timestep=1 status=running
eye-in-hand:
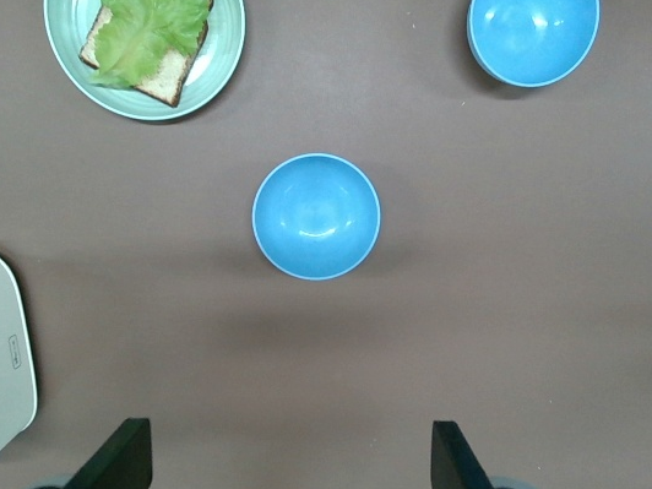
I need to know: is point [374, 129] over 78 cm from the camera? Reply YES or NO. NO
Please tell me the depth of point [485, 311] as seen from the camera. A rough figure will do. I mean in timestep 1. 59 cm
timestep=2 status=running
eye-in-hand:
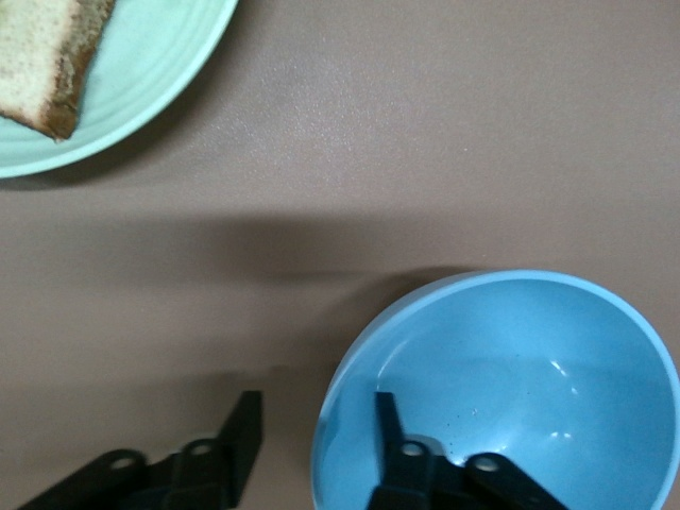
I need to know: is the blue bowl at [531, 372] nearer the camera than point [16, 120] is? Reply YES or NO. NO
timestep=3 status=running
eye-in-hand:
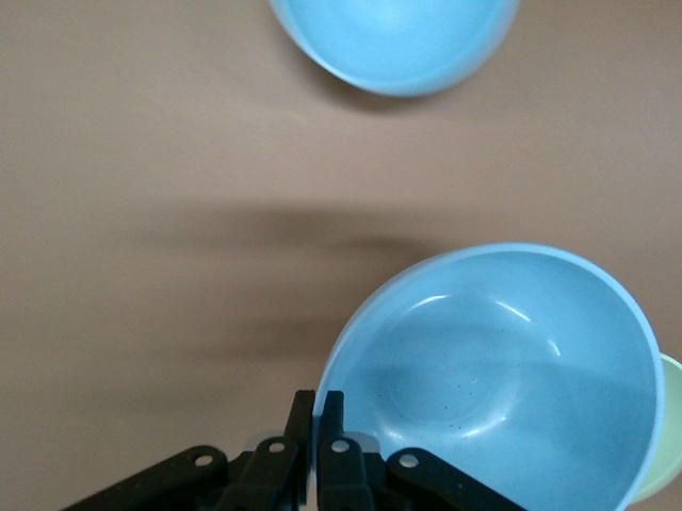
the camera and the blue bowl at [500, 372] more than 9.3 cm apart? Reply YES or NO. YES
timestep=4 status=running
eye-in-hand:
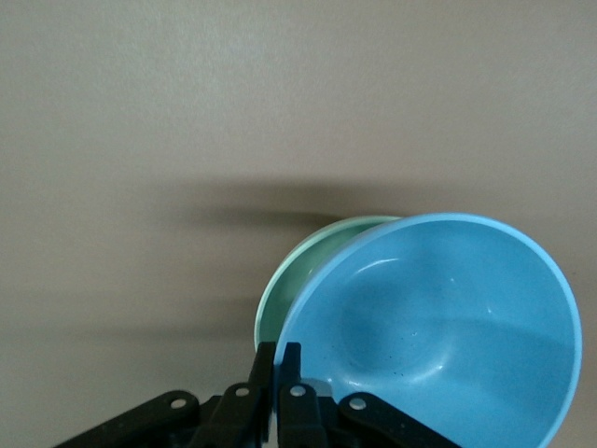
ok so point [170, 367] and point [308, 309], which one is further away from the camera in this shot point [170, 367]
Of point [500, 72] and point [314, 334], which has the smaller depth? point [314, 334]
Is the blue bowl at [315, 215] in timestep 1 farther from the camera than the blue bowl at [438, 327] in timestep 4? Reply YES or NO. YES
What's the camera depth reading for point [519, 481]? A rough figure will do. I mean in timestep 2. 10 cm
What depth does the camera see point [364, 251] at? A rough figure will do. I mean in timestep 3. 30 cm
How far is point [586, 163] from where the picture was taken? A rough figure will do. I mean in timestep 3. 30 cm
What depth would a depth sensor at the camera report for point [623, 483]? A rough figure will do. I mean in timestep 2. 16 cm
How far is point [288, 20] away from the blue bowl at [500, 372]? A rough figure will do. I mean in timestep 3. 20 cm
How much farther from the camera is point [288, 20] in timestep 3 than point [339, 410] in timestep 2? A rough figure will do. 6 cm
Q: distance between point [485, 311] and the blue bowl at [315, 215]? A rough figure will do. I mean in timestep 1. 24 cm
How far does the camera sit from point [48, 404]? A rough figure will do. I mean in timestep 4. 25 cm
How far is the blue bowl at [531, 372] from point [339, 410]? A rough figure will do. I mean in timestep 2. 9 cm
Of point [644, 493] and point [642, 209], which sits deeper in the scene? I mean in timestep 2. point [642, 209]
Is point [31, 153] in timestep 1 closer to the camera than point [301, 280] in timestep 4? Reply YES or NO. NO
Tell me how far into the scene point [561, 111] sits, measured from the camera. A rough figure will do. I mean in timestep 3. 29 cm
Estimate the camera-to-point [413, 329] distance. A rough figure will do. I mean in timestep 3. 17 cm
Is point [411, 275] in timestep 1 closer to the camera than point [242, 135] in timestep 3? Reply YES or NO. NO
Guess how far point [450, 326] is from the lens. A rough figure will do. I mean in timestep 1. 59 cm
